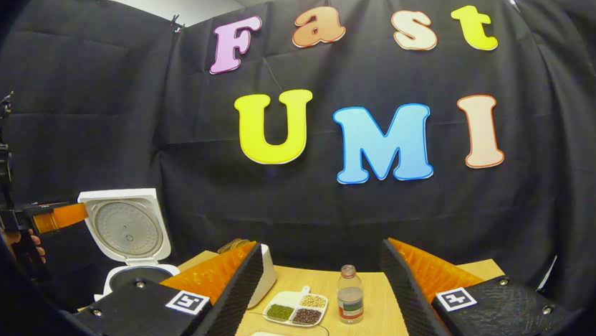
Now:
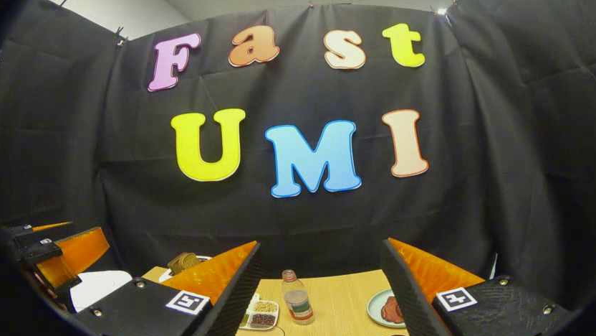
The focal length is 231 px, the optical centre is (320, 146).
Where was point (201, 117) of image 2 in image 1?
[266, 98]
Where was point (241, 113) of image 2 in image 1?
[308, 93]
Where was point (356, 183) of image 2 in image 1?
[427, 172]
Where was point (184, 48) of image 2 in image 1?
[245, 31]
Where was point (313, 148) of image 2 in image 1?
[384, 133]
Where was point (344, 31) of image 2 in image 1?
[411, 12]
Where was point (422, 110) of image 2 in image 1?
[498, 97]
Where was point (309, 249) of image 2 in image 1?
[371, 241]
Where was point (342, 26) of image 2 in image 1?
[408, 7]
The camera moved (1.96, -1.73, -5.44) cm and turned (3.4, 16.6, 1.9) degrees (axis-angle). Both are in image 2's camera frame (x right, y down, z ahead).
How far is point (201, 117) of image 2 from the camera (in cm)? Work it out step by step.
In image 1: (266, 98)
Lens distortion: too large to triangulate
Depth ≈ 88.1 cm
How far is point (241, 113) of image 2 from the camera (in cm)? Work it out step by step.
In image 1: (308, 93)
Lens distortion: too large to triangulate
Depth ≈ 91.3 cm
